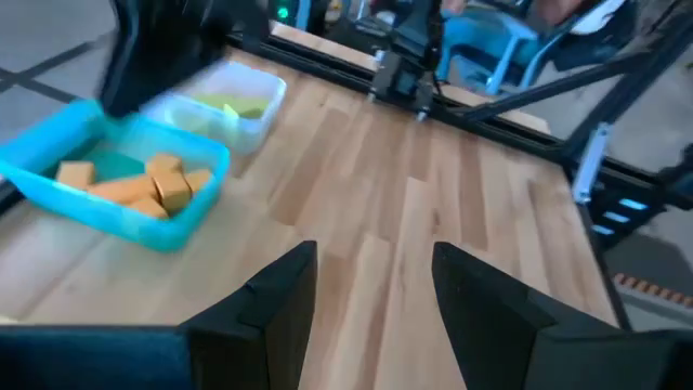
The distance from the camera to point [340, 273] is 0.41 m.
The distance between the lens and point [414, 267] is 0.45 m.
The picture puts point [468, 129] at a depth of 0.72 m.
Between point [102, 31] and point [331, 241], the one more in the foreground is point [331, 241].
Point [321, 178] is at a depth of 0.51 m.
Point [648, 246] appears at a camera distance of 2.11 m.
